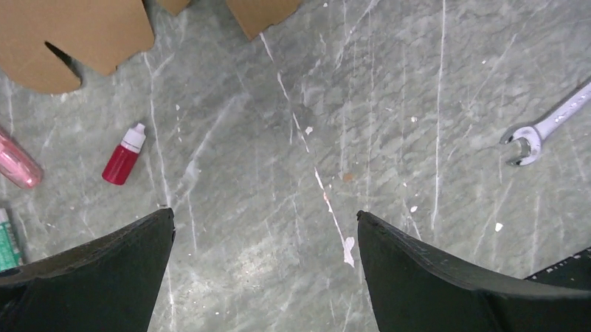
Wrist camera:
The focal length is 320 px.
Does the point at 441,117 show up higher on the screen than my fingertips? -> Yes.
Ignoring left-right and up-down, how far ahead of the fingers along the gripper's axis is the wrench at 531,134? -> The wrench at 531,134 is 6.9 in ahead.
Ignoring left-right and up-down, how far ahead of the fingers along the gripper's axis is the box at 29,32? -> The box at 29,32 is 6.8 in ahead.
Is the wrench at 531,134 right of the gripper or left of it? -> Should be right.
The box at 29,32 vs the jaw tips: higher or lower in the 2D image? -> The box at 29,32 is higher in the 2D image.
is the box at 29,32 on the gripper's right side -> No
